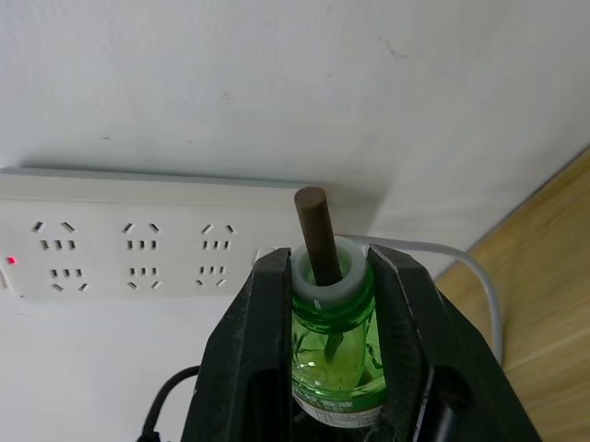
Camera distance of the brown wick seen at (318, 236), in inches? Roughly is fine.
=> 3
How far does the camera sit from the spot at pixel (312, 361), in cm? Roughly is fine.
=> 10
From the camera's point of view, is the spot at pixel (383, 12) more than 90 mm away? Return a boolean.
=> True
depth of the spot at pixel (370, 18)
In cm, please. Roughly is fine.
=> 16
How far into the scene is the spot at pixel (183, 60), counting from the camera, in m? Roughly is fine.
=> 0.16
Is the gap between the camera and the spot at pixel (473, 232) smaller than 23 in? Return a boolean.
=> True
